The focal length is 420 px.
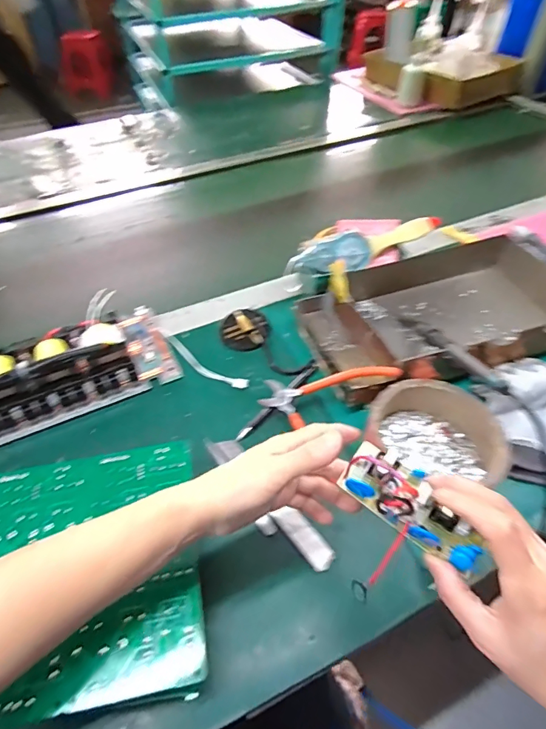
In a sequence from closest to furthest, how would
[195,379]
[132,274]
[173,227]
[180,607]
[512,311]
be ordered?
[180,607], [195,379], [512,311], [132,274], [173,227]

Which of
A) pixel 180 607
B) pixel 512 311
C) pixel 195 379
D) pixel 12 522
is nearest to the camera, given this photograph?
pixel 180 607

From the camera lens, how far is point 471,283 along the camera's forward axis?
0.626 metres

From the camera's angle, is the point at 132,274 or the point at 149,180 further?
the point at 149,180

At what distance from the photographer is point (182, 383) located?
0.515 m

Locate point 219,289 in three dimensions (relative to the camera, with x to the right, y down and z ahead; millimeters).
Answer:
(-92, -128, 691)

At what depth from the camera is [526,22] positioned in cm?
107.8

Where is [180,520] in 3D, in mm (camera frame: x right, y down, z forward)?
(-60, 99, 275)

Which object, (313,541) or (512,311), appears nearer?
(313,541)

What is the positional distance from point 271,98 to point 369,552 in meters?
1.288

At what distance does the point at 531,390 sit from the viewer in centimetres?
46.8

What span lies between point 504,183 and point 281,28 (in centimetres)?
155.7

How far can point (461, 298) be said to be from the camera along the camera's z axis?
614 mm

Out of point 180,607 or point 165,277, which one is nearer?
point 180,607

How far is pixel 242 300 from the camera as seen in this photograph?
2.050 ft

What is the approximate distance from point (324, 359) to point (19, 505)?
35.4 centimetres

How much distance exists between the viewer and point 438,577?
27.4 cm

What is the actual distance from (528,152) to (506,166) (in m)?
0.069

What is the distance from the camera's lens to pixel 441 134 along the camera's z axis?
1141 millimetres

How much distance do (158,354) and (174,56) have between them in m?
1.774

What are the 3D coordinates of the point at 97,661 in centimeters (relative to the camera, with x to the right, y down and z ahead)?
(-12.2, 20.3, 30.0)

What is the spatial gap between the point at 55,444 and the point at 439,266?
57.5 cm

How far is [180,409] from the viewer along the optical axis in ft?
1.622
